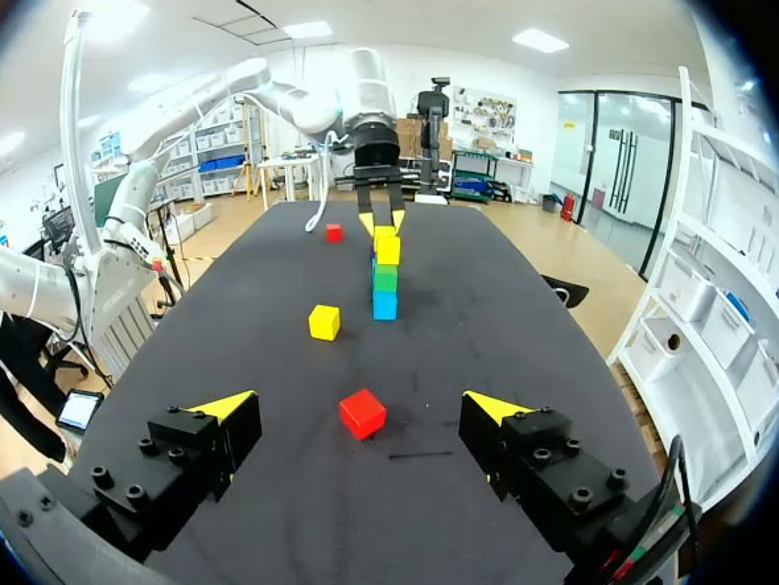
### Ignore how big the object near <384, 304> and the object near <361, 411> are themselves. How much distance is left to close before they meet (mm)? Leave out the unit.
144

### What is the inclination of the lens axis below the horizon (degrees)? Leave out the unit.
33

